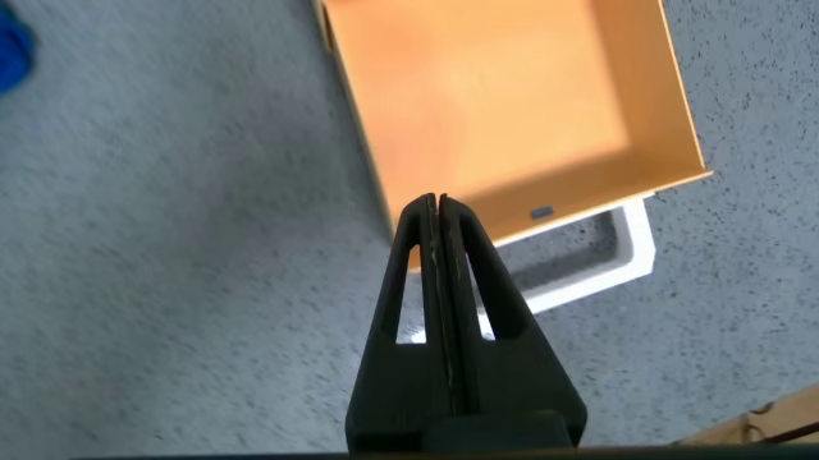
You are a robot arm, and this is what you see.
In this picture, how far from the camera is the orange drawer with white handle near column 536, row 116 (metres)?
It's about 0.300 m away.
